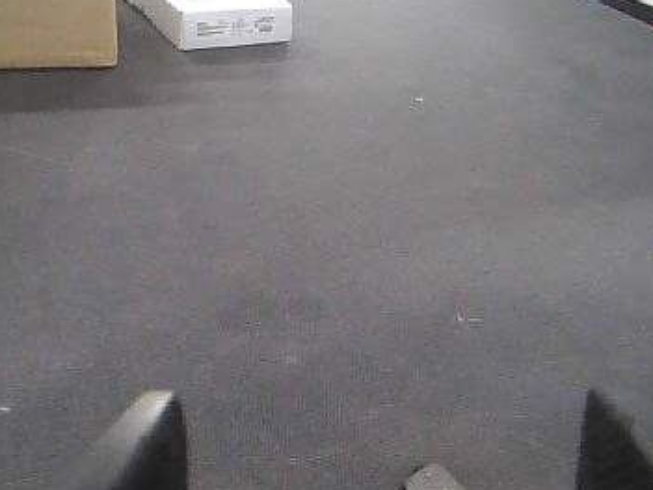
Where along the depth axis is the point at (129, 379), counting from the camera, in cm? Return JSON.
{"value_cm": 52.8}

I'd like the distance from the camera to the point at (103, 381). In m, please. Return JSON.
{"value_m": 0.525}

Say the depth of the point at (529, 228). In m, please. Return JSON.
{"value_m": 0.718}

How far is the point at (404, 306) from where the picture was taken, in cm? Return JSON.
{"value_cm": 60.7}

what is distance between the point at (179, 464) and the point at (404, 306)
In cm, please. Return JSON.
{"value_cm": 49.6}

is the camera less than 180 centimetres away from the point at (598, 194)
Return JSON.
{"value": true}

